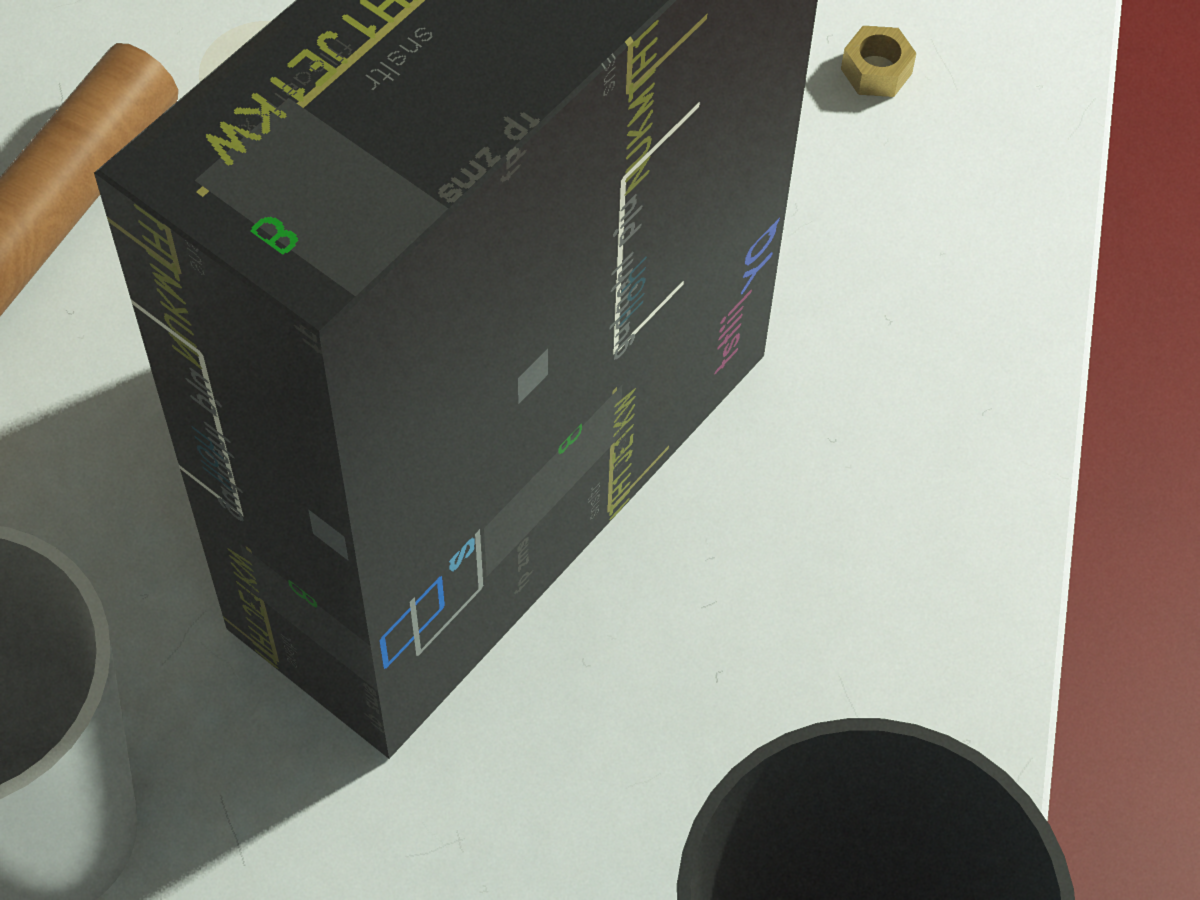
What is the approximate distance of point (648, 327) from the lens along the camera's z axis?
0.551m

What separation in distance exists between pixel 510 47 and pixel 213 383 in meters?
0.093

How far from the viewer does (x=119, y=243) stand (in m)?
0.445

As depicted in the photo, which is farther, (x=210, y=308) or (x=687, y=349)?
(x=687, y=349)

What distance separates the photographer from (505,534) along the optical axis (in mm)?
554

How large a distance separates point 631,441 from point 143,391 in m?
0.145

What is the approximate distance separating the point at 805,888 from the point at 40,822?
18.5 centimetres

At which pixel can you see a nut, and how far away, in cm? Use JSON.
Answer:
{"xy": [880, 46], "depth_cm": 69.9}

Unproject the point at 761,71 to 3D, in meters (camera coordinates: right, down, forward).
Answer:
(0.037, -0.086, 0.512)

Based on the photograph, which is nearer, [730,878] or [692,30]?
[692,30]

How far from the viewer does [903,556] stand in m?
0.616

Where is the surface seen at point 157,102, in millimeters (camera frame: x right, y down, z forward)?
(-131, -103, 668)

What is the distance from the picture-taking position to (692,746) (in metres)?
0.587

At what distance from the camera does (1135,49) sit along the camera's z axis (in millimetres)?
1858

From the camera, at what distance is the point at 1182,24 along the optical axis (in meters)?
1.873

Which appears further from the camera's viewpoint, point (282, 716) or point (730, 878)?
point (282, 716)

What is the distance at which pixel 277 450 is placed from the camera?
469mm

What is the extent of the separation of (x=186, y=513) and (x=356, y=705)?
0.087 metres
